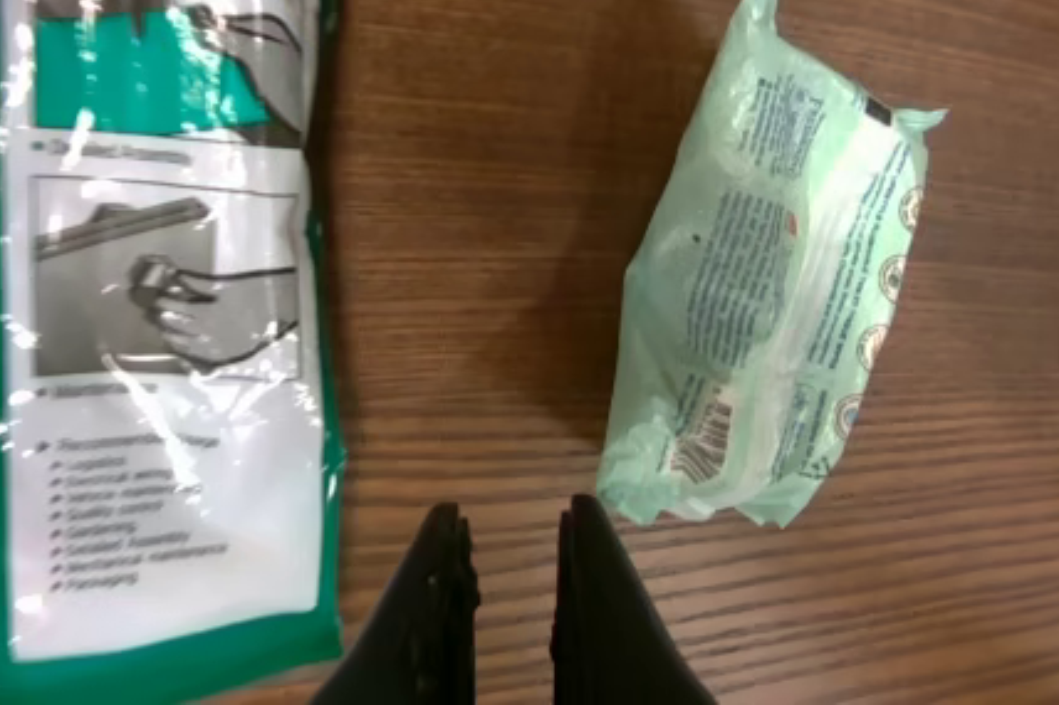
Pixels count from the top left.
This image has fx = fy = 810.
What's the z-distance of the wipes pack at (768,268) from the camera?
About 19 centimeters.

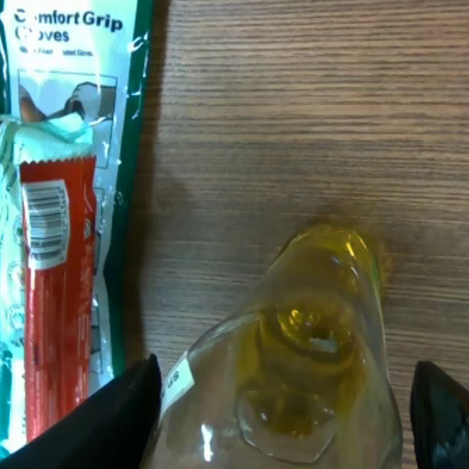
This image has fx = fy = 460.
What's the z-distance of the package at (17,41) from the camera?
About 20 centimeters.

